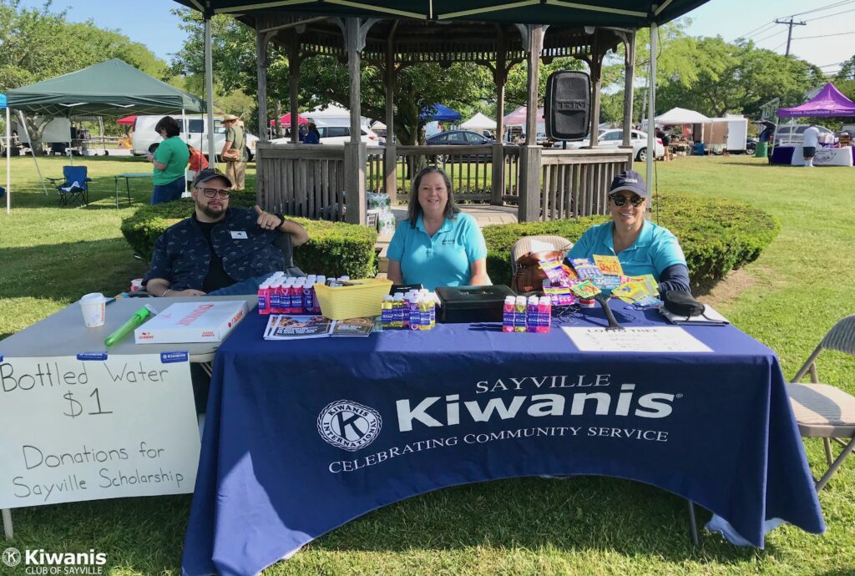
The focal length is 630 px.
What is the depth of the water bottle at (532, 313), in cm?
257.4
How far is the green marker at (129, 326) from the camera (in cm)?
263.3
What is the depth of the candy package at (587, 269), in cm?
294.7
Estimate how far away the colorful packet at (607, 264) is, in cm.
299.6
